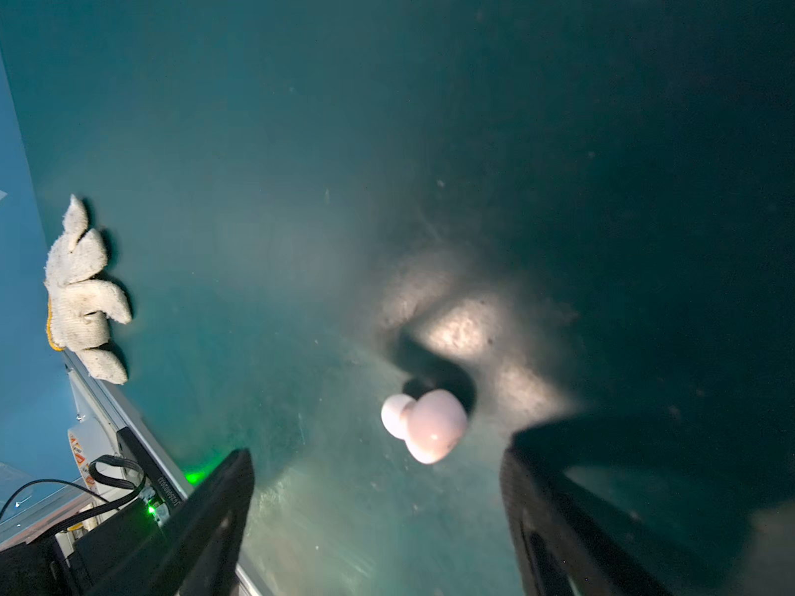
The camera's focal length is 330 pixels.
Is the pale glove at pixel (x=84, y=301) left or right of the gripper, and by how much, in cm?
25 cm left

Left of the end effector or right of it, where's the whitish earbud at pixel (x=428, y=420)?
right

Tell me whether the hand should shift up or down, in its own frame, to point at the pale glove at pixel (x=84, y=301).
down

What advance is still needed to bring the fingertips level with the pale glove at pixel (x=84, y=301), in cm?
19 cm

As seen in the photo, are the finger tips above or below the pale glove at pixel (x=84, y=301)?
below

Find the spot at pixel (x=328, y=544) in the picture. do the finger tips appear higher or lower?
higher

